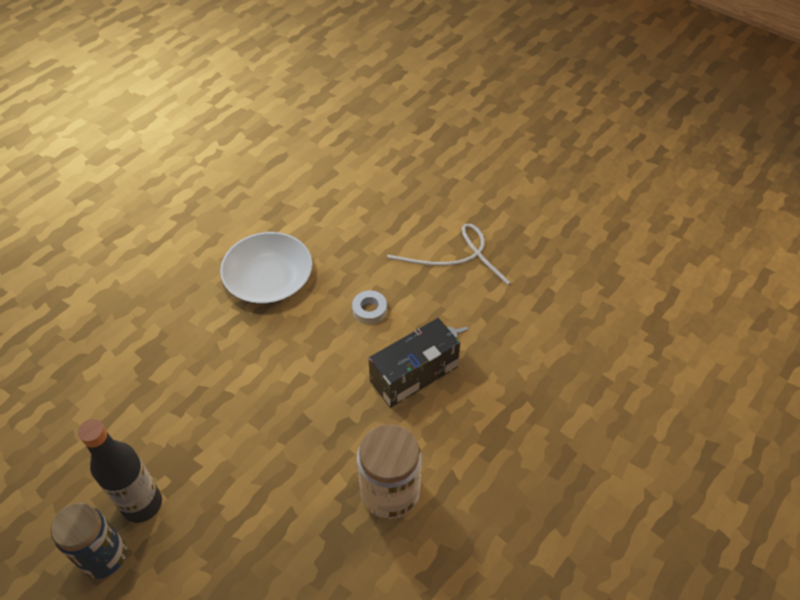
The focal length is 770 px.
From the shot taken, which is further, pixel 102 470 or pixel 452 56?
pixel 452 56

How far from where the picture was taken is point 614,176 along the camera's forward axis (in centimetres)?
152.7

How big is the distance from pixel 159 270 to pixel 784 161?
4.066 feet

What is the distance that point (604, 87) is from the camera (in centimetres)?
169.2

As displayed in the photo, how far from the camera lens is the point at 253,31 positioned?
1817 mm

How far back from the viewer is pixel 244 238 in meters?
1.388

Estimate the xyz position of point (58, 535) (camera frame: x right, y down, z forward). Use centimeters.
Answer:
(-43.0, 29.7, 97.0)

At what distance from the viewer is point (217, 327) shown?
1311 mm

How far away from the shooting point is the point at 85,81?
5.598ft

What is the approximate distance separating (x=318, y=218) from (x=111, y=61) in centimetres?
69.5

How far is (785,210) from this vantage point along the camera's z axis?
4.828ft

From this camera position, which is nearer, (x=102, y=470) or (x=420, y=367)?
(x=102, y=470)

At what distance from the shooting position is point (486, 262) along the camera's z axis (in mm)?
1388

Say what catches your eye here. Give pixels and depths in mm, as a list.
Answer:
- jar (389, 471): 1008 mm

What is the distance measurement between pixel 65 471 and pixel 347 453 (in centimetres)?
42.2

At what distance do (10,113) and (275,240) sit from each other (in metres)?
0.713

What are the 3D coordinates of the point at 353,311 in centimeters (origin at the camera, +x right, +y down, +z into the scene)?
(-7.9, 2.0, 131.6)

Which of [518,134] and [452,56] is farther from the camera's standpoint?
[452,56]
